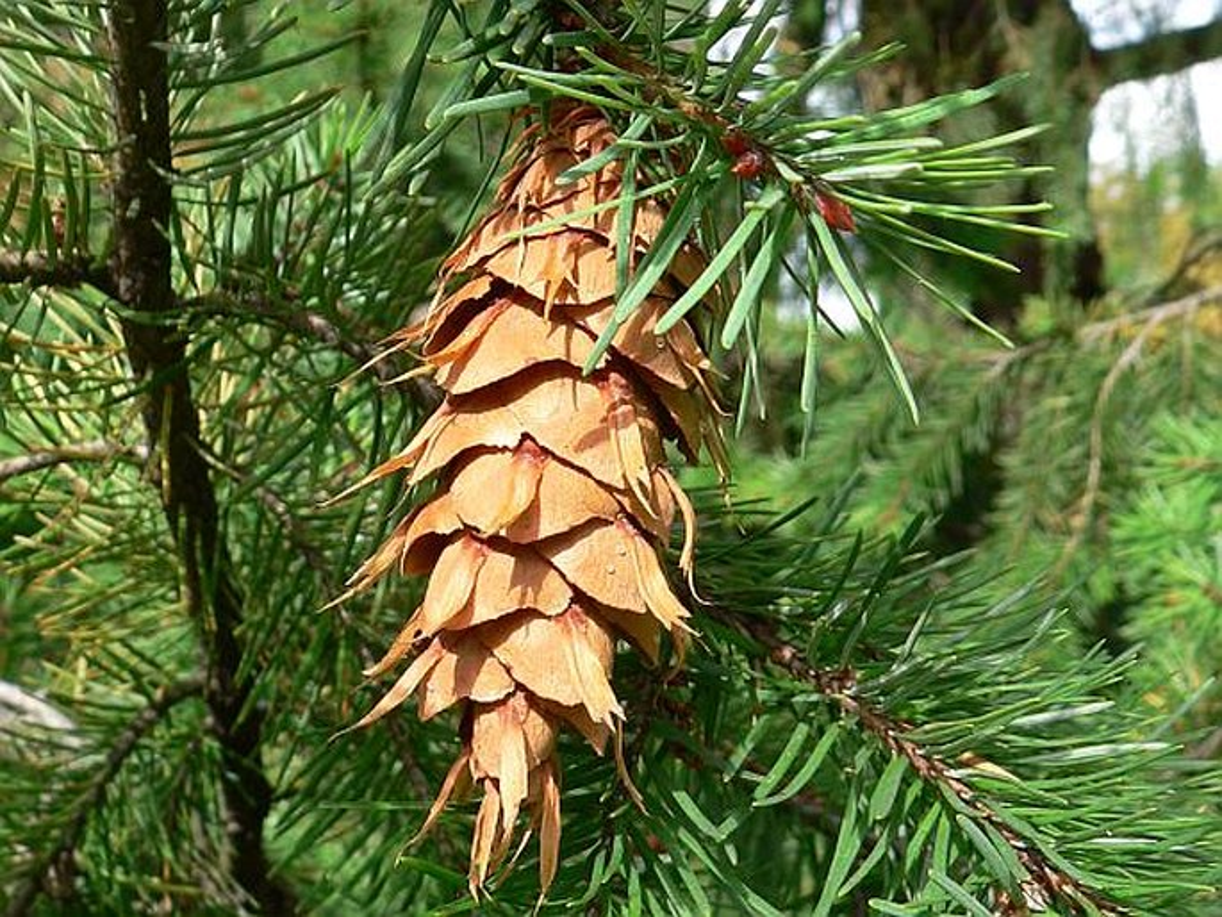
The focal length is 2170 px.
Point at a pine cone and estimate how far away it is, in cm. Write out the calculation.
Position in the image: (544, 482)
Opposite edges: (475, 889), (582, 107)
Apparent size = sqrt((582 - 475)**2 + (889 - 107)**2) = 789 px
Actual size ~ 7.8 cm
Distance = focal length * actual size / apparent size = 2170 * 7.8 / 789 = 21.5 cm
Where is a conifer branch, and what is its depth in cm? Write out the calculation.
Position in the image: (923, 768)
Opposite edges: (712, 607), (1119, 914)
Apparent size = sqrt((1119 - 712)**2 + (914 - 607)**2) = 510 px
Actual size ~ 5.5 cm
Distance = focal length * actual size / apparent size = 2170 * 5.5 / 510 = 23.4 cm
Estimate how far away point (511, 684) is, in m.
0.21
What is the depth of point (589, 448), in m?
0.21
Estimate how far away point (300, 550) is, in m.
0.29
